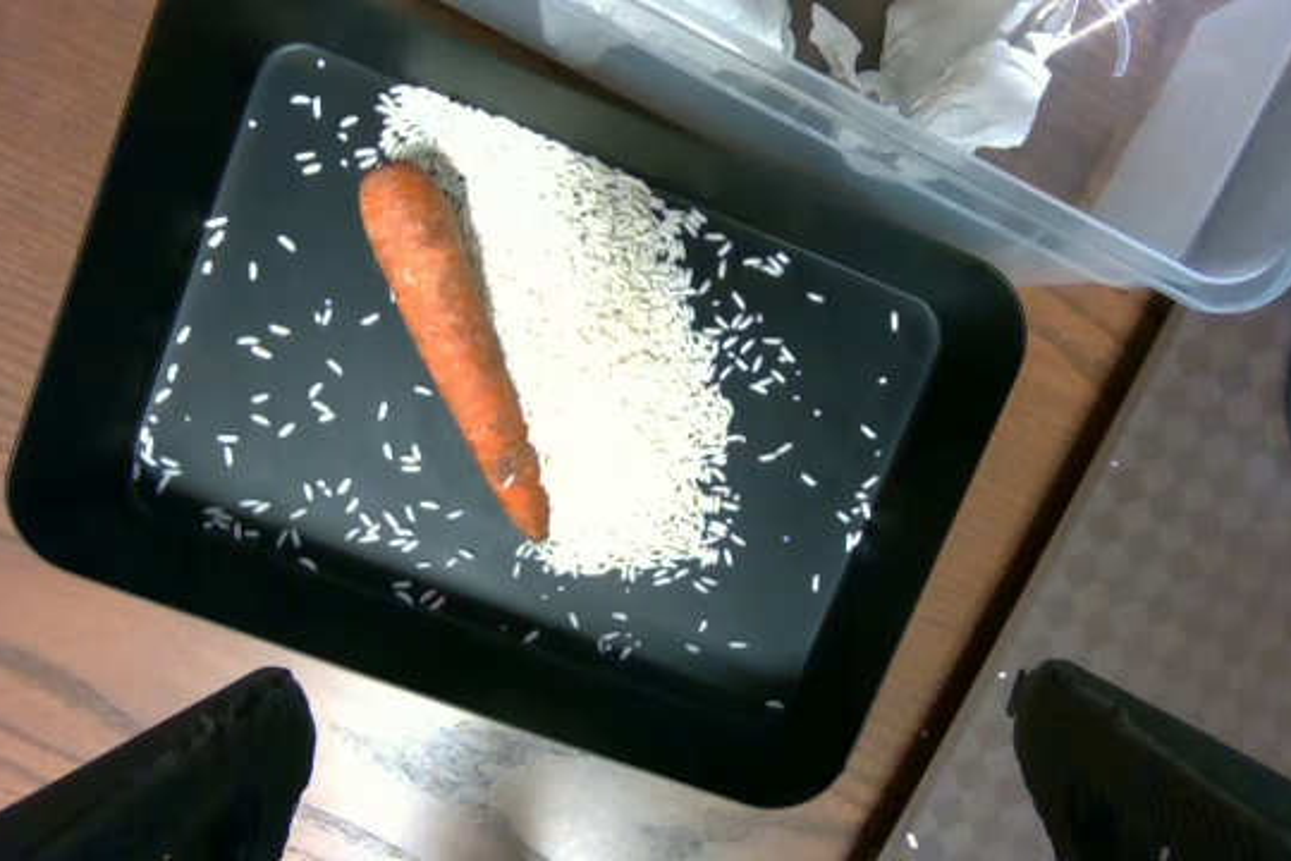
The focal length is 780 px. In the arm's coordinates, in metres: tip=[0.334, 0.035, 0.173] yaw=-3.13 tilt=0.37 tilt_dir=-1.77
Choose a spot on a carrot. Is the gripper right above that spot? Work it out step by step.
Carrot: at (407, 214)
Going straight down, the gripper lands at: (611, 481)
Error right in the picture: about -0.062 m
Error up in the picture: about 0.087 m
Picture right, in the arm's axes = (cos(yaw), sin(yaw)) = (cos(-3.13), sin(-3.13)) = (-1.000, -0.012)
Picture up, in the arm's axes = (-sin(yaw), cos(yaw)) = (0.012, -1.000)
Move = error right * picture right + error up * picture up = -0.062 * (-1.000, -0.012) + 0.087 * (0.012, -1.000) = (0.063, -0.086) m
New position = tip + move = (0.334, 0.035) + (0.063, -0.086) = (0.397, -0.051) m
Distance to move = sqrt(0.063^2 + (-0.086)^2) = 0.107 m
Lined up (within 0.02 m)? 0.107 >= 0.02, so no
